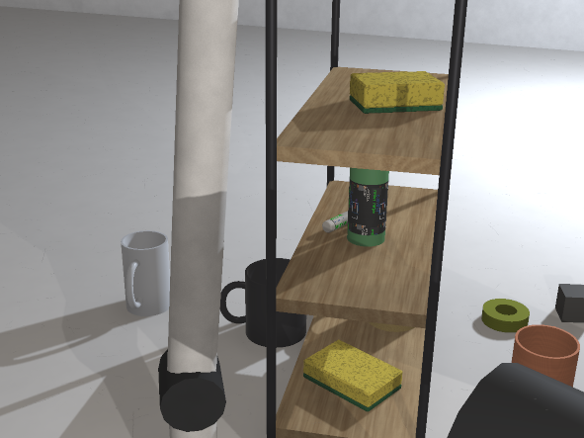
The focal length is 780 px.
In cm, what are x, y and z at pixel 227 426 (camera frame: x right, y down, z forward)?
(-7.6, 24.6, 93.2)

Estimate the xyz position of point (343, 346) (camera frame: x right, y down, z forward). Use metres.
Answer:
(0.067, 0.165, 1.016)

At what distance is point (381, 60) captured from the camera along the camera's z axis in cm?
284.7

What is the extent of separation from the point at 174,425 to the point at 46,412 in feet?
1.04

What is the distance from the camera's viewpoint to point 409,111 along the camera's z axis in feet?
2.93

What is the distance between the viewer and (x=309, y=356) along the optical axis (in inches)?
41.01

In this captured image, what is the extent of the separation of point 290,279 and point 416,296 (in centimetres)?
14.2

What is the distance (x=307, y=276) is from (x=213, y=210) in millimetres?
265

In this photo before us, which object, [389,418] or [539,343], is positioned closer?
[389,418]

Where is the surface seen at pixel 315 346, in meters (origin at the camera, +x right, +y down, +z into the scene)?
(0.032, 0.173, 1.064)

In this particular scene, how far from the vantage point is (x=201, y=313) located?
2.220 feet

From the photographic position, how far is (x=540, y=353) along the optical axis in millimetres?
1000

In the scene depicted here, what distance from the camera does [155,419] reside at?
94.4cm

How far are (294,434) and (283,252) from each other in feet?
1.65

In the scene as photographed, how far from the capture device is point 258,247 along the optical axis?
1.39 m

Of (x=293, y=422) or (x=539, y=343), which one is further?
(x=539, y=343)

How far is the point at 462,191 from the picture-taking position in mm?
1650

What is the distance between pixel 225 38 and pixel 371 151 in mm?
221

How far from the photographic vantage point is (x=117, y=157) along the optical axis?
1.82 meters

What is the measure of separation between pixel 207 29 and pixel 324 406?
0.52 metres
